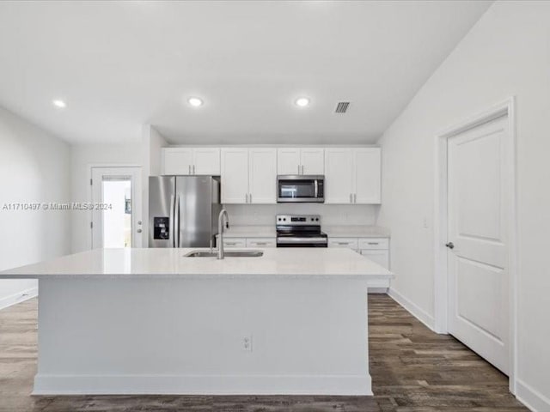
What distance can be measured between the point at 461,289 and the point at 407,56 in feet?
7.51

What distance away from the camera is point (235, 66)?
3.11 m

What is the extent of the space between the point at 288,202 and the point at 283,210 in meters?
0.37

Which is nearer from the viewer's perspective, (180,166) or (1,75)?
(1,75)

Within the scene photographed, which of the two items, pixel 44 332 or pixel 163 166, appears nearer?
pixel 44 332

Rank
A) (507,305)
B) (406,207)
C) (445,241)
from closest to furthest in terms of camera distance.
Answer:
(507,305)
(445,241)
(406,207)

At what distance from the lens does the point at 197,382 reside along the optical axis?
2064mm

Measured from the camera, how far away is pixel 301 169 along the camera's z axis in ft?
15.0

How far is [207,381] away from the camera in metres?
2.06

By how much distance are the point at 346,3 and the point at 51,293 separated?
306 centimetres

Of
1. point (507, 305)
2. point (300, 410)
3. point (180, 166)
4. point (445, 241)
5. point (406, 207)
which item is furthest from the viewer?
point (180, 166)

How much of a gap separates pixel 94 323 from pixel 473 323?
304 centimetres

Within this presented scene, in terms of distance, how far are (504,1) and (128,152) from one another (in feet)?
16.3

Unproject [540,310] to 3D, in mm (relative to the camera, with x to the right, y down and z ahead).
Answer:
(1618, 637, 1855)

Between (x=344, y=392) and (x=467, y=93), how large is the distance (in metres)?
2.59

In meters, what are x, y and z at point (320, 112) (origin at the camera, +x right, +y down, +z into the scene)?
(0.60, -1.23, 4.00)

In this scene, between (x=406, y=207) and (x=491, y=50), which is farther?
(x=406, y=207)

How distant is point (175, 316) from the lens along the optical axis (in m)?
2.08

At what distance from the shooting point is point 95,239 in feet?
16.4

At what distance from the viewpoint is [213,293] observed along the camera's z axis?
81.8 inches

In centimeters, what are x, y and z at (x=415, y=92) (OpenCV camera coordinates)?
(163, -132, 353)

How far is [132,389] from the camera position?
6.77ft

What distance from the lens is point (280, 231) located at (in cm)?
472
